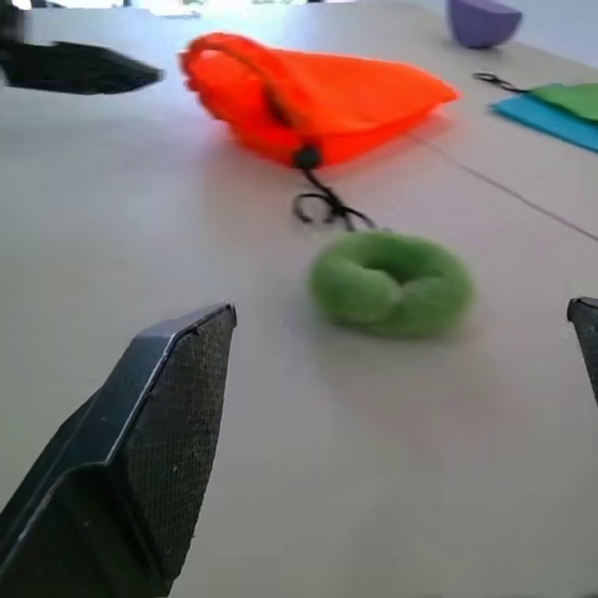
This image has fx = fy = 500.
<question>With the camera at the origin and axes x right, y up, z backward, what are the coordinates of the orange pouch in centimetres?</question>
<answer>[-4.7, 12.1, -30.1]</answer>
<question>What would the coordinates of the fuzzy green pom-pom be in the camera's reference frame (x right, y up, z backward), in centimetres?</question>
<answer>[0.9, 0.6, -19.1]</answer>
